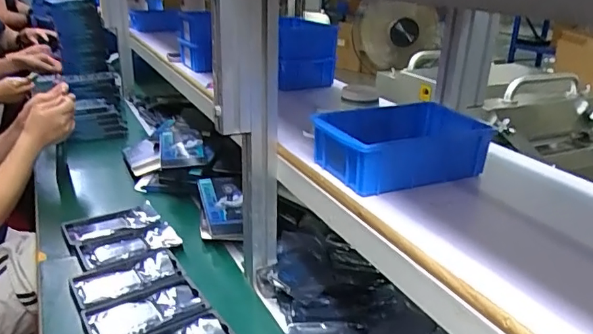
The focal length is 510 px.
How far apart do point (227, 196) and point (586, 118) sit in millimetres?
1040

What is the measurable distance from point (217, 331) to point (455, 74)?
22.51 inches

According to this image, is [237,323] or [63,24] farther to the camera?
[63,24]

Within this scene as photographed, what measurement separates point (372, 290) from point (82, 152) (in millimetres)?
890

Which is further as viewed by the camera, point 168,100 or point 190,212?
point 168,100

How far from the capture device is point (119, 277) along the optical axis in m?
0.793

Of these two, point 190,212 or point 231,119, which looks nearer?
point 231,119

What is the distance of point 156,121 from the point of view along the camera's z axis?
4.730 ft

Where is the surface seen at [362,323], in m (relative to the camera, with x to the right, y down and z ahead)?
(0.089, 0.210, 0.686)

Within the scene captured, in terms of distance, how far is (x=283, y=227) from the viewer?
91.7cm

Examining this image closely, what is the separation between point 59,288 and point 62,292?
12mm

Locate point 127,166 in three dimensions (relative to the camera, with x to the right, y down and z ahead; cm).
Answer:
(-38.7, -0.1, 116.8)

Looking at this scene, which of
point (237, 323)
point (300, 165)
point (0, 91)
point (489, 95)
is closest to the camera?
point (300, 165)

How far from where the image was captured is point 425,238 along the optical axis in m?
0.519

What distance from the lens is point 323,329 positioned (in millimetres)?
680

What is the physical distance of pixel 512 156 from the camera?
65.7 cm

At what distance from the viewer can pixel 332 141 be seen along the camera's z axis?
57.6 centimetres

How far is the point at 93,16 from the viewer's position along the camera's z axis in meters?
1.750

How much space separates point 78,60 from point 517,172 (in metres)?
1.473

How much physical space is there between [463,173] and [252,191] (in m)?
0.296

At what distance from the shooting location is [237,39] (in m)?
0.696

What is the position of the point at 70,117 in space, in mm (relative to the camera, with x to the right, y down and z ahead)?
(-468, -103, 1058)

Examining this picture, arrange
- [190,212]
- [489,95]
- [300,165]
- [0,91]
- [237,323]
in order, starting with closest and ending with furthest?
[300,165] < [237,323] < [190,212] < [489,95] < [0,91]
